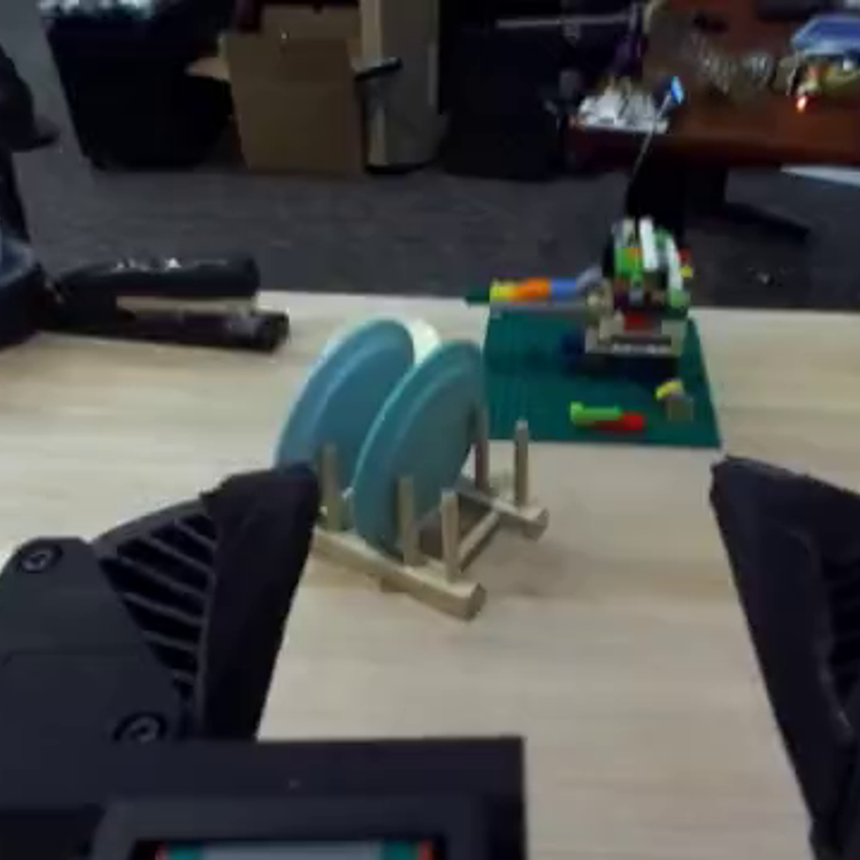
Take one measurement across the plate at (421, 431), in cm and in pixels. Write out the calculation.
Physical size ≈ 11.0 cm
Edges: (371, 540), (470, 341)
Size in pixels = √((470 - 371)² + (540 - 341)²) = 222 px
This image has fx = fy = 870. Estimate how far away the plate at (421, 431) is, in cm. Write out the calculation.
Distance from the camera = focal length × physical size / size in pixels = 870 × 11.0 / 222 = 43.1 cm
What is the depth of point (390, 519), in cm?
43.2
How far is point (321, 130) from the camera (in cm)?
316.9
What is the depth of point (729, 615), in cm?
44.5
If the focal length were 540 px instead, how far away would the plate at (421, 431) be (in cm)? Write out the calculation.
Distance from the camera = focal length × physical size / size in pixels = 540 × 11.0 / 222 = 26.8 cm
